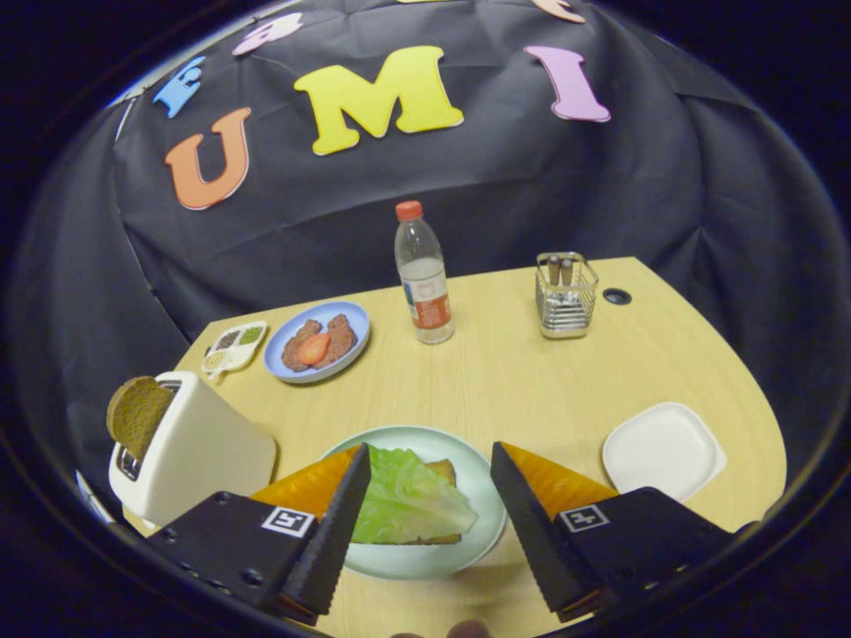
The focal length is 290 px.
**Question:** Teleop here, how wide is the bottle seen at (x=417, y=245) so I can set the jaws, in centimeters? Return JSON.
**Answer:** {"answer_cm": 5.8}

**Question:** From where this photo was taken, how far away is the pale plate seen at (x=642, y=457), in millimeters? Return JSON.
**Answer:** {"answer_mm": 203}

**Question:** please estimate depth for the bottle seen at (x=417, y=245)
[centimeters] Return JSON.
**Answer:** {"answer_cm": 34.9}

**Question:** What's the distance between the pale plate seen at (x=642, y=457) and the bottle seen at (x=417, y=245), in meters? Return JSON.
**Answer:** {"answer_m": 0.394}

